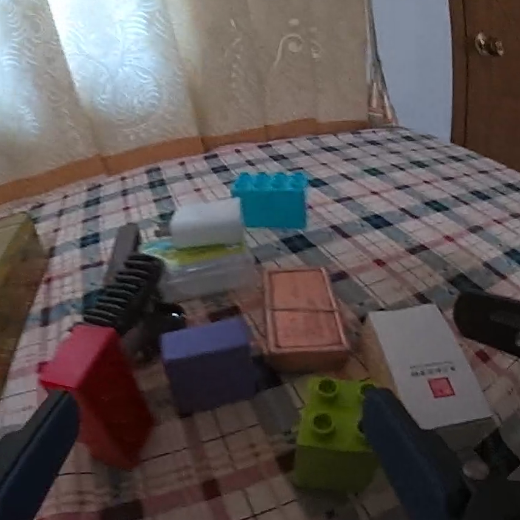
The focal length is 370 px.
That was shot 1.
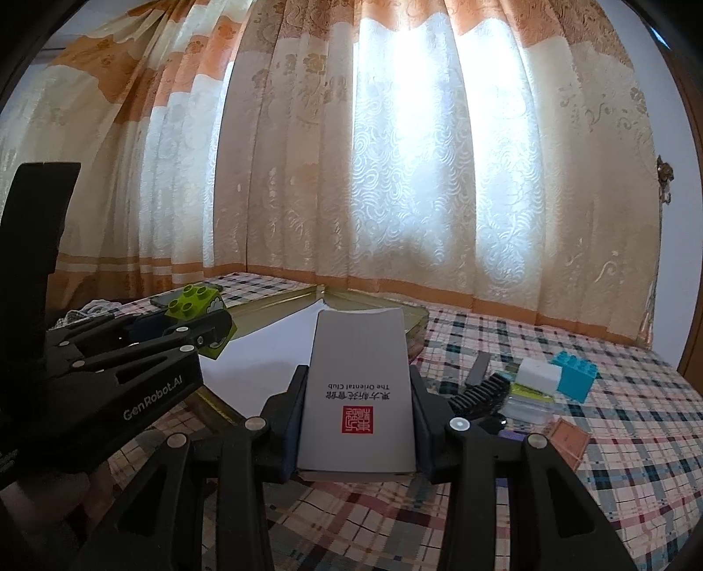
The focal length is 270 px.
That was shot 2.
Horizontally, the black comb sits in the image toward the right.
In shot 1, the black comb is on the left.
